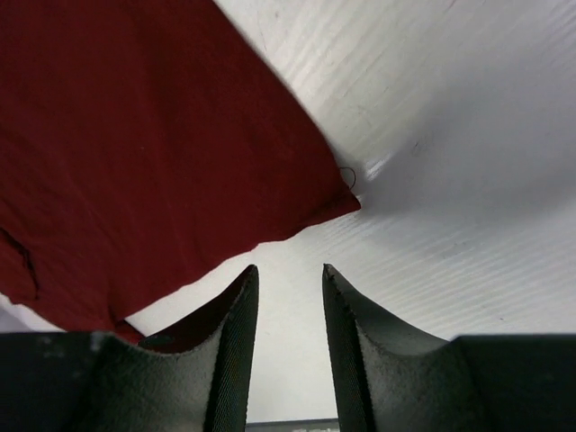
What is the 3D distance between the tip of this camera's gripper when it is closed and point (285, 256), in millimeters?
42

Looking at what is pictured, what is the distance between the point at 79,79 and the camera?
16.9cm

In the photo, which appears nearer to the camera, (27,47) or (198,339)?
(198,339)

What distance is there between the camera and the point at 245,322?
106 mm

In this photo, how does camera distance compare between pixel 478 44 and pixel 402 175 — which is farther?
pixel 402 175

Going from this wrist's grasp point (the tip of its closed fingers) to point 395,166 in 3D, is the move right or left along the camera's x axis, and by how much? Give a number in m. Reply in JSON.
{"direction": "right", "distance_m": 0.038}

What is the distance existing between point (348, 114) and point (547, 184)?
0.067 m

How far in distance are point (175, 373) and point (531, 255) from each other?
13.0 cm

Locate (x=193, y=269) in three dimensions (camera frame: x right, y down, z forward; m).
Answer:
(-0.068, 0.032, 0.237)

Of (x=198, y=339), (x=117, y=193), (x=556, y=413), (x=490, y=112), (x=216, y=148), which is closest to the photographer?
(x=556, y=413)

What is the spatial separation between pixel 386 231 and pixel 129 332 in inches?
14.14

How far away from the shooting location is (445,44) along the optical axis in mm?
97

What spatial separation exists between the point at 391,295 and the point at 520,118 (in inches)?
3.95

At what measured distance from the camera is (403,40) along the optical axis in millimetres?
101

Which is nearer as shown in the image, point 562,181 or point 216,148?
point 562,181

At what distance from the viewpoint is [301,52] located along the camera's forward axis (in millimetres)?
117

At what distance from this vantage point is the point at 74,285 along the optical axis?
382mm

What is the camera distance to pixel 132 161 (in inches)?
7.49

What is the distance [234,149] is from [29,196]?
9.14 inches

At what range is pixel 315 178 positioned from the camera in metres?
0.144

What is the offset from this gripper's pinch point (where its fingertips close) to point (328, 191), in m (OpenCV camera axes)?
(0.015, -0.030, -0.004)

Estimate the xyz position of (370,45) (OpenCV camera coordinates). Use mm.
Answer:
(23, -53, 106)

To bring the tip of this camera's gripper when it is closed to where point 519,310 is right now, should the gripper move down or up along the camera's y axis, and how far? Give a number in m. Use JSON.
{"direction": "down", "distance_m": 0.019}

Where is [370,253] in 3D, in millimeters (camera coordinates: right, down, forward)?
(34, 14, 162)

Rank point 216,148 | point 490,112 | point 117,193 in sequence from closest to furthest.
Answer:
1. point 490,112
2. point 216,148
3. point 117,193

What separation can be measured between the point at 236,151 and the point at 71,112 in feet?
0.344

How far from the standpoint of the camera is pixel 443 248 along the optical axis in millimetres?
143
